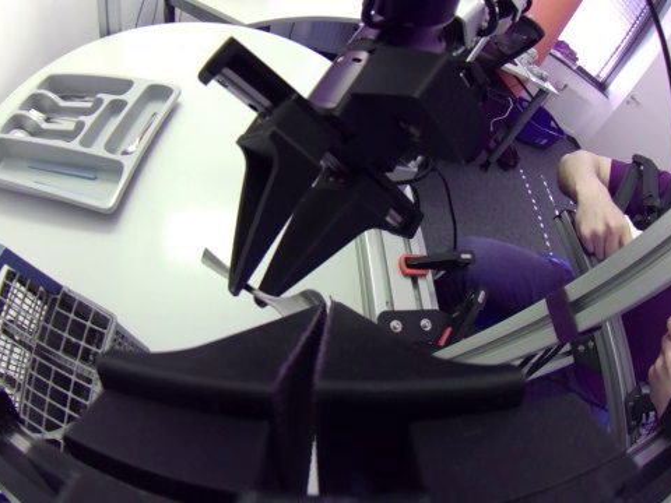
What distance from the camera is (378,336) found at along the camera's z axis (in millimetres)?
73

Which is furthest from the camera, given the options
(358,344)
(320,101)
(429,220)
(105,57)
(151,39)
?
(429,220)

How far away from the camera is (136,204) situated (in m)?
0.379

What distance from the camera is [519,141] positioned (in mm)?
2257

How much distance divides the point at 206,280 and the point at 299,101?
0.291 metres

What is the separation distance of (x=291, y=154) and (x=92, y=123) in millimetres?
473

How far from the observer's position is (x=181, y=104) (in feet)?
1.612

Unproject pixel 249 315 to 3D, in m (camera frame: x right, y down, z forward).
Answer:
(-0.101, 0.076, 0.358)

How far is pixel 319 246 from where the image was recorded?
0.159m

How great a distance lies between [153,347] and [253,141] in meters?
0.289

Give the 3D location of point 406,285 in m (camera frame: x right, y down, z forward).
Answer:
(0.088, 0.044, 0.389)

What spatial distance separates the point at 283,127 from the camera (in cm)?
12.5

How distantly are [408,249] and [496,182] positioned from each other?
1.773m

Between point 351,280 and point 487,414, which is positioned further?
point 351,280

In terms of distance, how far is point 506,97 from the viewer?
4.395ft

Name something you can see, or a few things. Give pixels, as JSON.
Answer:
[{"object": "organizer", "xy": [2, 158]}]

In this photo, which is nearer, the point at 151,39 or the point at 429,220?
the point at 151,39

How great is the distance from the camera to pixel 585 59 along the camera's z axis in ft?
6.604
